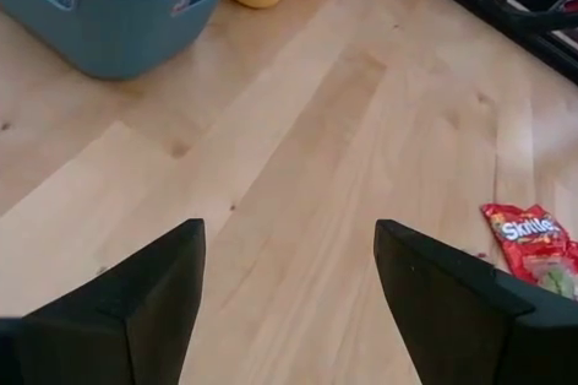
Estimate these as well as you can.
Work out how much the end effector should move sideways and vertically to point at the teal bin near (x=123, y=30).
0.088 m to the left / 0.052 m up.
In gripper-forward terms, how far away is the teal bin from the tips?
0.139 m.
